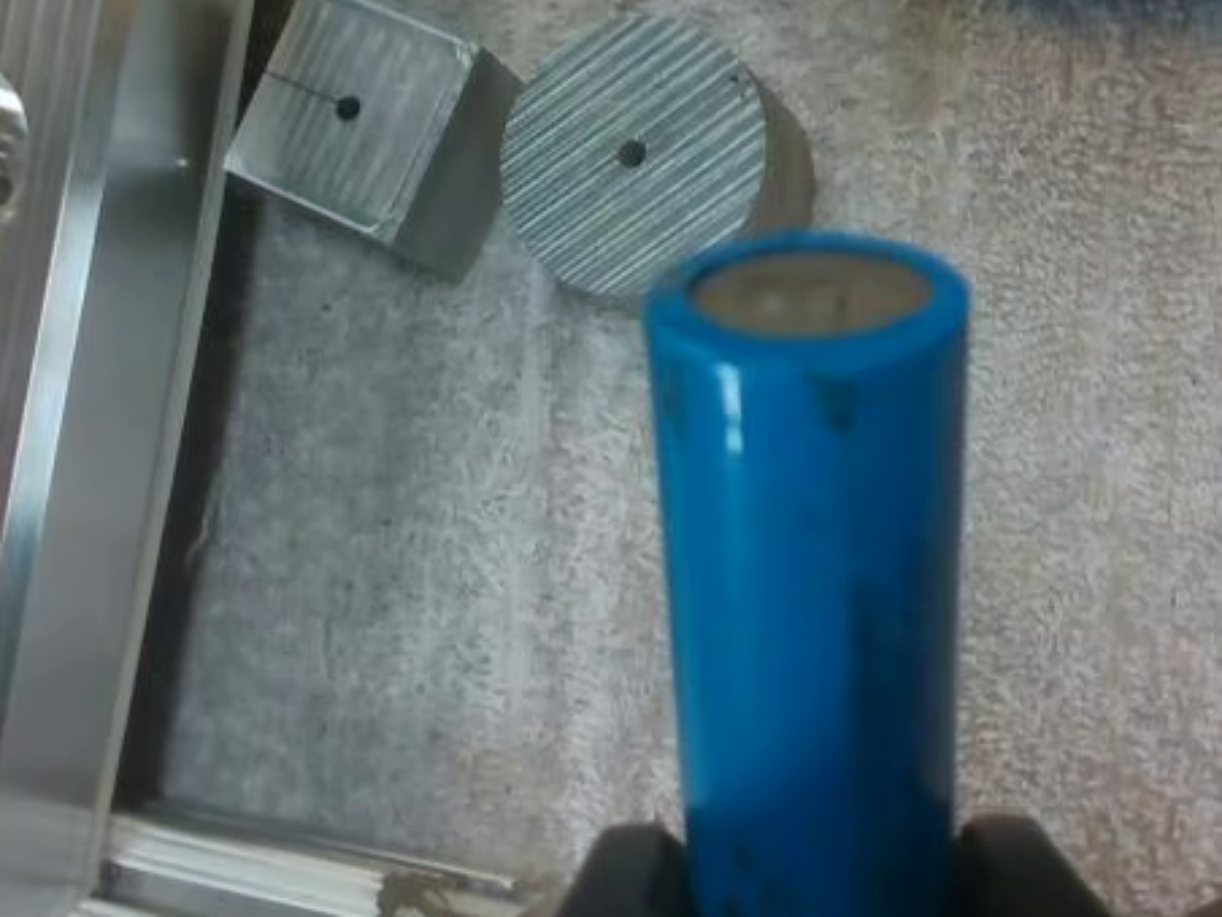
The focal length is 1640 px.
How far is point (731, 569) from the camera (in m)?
0.077
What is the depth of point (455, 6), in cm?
32.7
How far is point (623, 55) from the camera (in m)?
0.284
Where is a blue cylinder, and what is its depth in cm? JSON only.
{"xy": [809, 353], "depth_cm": 7.1}
